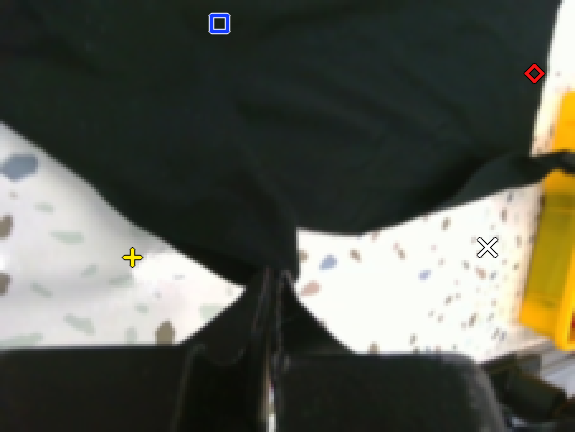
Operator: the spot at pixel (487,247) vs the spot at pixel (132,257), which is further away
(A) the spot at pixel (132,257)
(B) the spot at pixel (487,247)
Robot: B
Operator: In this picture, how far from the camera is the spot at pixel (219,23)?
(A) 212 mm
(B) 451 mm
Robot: A
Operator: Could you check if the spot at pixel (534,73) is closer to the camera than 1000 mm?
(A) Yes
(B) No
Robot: A
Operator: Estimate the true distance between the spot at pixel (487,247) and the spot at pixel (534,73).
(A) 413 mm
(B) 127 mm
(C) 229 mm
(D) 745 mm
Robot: C
